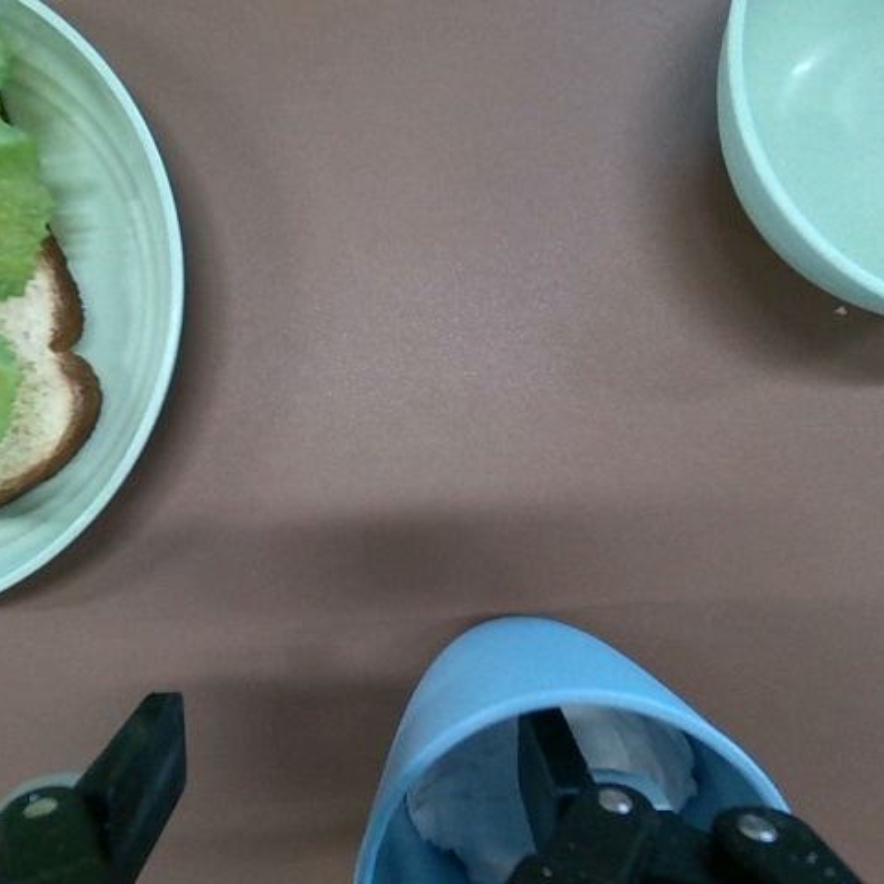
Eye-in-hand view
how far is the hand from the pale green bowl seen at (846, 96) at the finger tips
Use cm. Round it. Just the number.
22

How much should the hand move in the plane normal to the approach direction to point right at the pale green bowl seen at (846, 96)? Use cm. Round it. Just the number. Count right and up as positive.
[14, 16]

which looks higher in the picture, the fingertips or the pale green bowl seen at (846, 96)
the pale green bowl seen at (846, 96)

